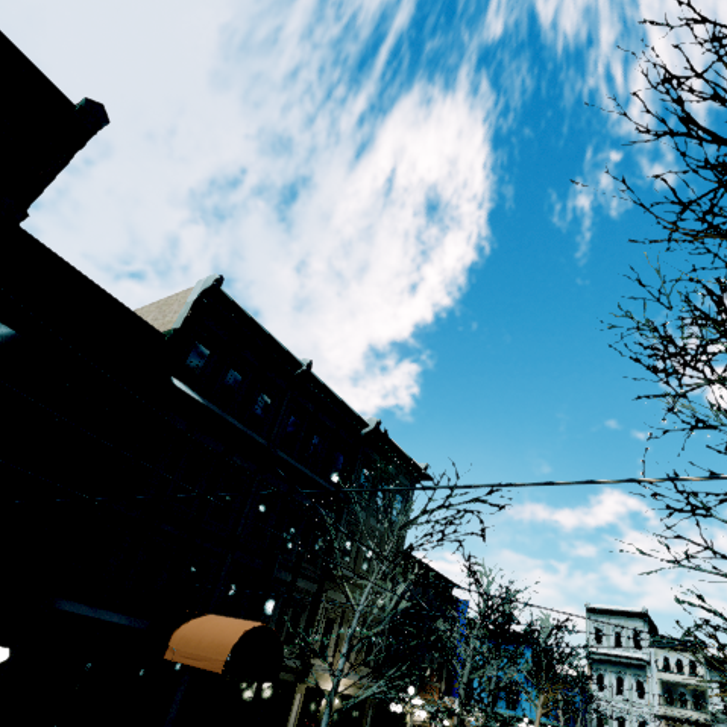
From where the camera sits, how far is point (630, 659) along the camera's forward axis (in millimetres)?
39553

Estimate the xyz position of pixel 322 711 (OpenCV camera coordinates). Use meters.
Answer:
(-1.57, 13.76, 18.12)

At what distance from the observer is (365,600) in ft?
51.7

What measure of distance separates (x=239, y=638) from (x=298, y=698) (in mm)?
8014

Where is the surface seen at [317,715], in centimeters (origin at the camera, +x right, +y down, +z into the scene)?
(-174, 1380, 1794)

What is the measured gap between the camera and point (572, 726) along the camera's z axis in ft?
128

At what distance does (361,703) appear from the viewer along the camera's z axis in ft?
65.8

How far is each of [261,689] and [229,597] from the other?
12.1 ft

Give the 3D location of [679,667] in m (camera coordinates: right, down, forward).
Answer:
(26.90, 26.00, 37.72)

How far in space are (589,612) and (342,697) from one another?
35.0 meters

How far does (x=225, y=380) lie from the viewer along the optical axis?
18.0 meters

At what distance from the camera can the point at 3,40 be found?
1314 centimetres

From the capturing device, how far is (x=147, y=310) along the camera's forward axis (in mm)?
19597

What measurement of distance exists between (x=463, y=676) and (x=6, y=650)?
17.8 metres

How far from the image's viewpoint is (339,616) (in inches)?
779

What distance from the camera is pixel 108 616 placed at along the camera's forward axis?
12.9 meters
